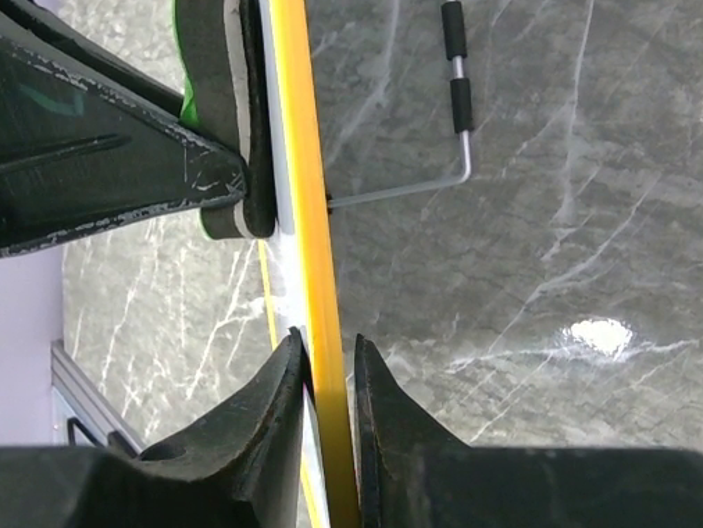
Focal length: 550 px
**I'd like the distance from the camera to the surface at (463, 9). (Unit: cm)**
~27.8 cm

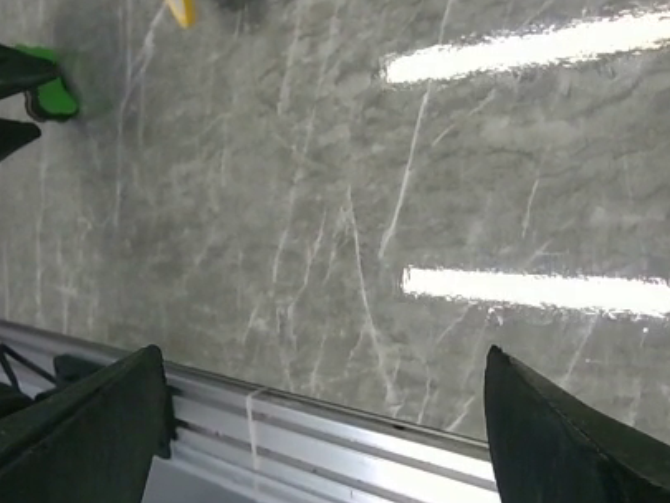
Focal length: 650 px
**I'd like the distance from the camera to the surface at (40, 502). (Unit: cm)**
~9.0 cm

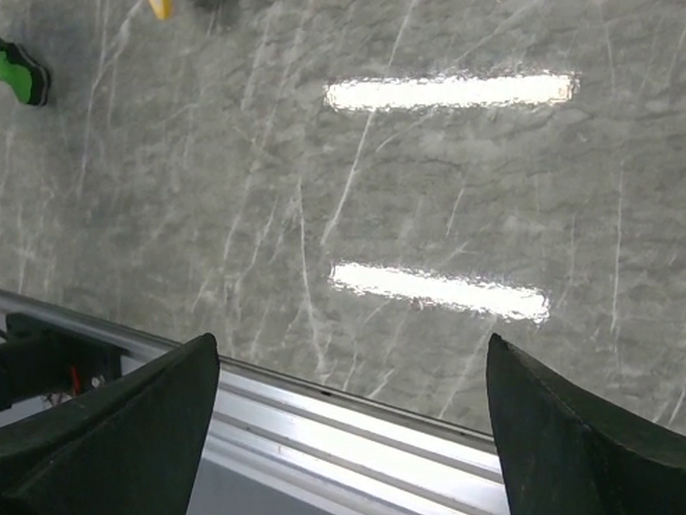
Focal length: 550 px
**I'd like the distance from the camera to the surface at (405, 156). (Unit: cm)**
~33.9 cm

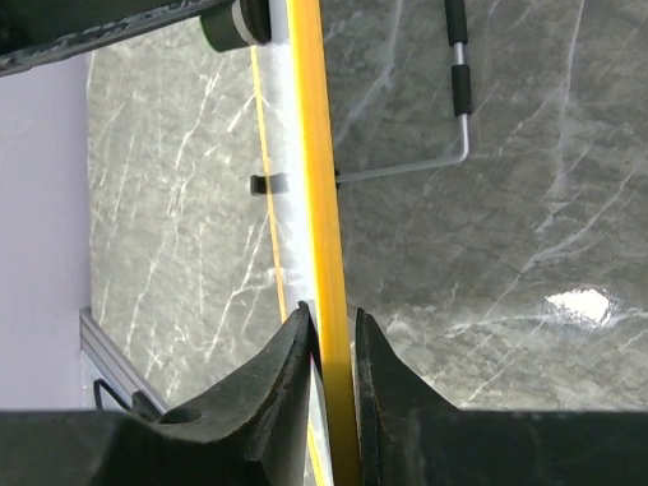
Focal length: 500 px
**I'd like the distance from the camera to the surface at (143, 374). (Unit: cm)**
~67.2 cm

